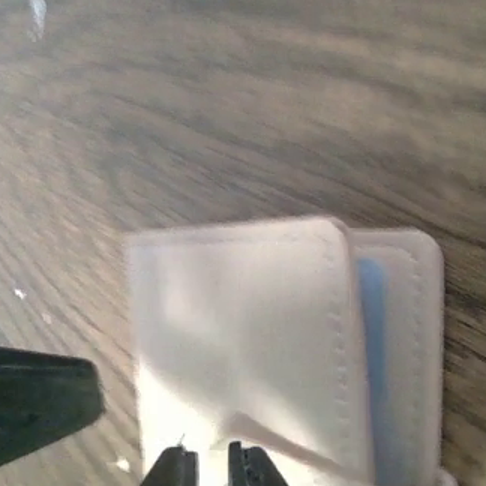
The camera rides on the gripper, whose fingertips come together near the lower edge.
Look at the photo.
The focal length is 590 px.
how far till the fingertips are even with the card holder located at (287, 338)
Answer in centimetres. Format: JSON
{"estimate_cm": 2}
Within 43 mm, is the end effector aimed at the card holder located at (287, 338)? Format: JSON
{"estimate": true}
